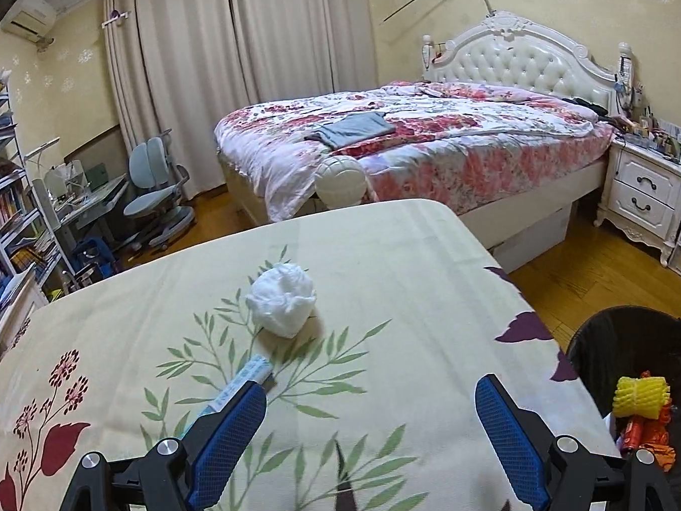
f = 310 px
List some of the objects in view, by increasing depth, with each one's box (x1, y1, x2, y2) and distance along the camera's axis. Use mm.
crumpled white tissue: [245, 264, 316, 339], 186 mm
folded gray cloth: [305, 112, 396, 151], 630 mm
gray office chair: [123, 137, 195, 250], 1765 mm

